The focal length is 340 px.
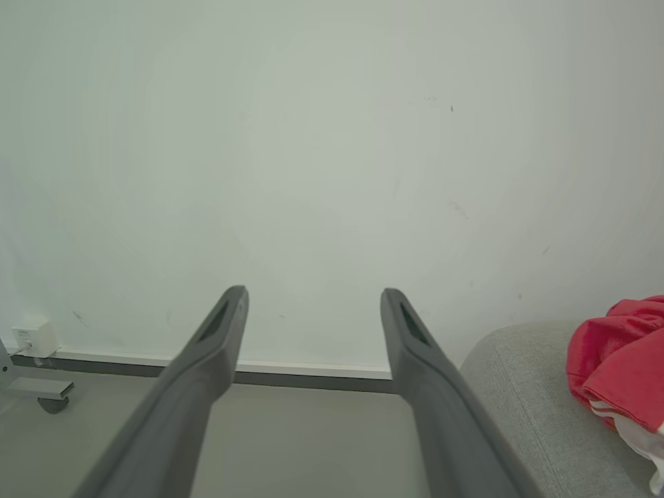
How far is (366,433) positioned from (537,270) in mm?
459

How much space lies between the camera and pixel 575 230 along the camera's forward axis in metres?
0.595

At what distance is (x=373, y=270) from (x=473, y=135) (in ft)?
0.943

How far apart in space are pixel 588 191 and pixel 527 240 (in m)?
0.118

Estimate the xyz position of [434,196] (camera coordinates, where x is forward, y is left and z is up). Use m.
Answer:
(0.608, -0.177, 0.091)

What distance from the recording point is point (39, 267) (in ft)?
2.548

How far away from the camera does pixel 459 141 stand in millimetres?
574

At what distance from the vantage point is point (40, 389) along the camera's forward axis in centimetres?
70.5

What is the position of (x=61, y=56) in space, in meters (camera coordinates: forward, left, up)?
(0.609, 0.501, 0.358)

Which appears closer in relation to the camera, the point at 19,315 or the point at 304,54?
the point at 304,54

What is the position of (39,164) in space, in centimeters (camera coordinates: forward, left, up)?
(68.6, 62.0, 18.1)

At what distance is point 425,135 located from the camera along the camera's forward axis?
0.578 metres

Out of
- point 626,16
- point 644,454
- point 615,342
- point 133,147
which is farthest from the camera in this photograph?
point 133,147

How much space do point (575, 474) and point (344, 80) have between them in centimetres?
57.5

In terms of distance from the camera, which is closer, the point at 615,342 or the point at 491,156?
the point at 615,342

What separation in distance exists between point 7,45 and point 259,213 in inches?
22.63

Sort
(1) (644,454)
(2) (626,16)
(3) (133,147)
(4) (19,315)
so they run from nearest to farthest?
(1) (644,454) → (2) (626,16) → (3) (133,147) → (4) (19,315)

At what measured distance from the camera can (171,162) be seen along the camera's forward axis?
2.135 feet

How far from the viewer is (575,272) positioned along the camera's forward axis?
618mm

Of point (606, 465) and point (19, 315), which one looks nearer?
point (606, 465)

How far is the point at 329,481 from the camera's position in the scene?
56.8cm

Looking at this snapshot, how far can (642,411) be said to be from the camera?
21.5cm

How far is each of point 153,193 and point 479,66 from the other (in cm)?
62.5
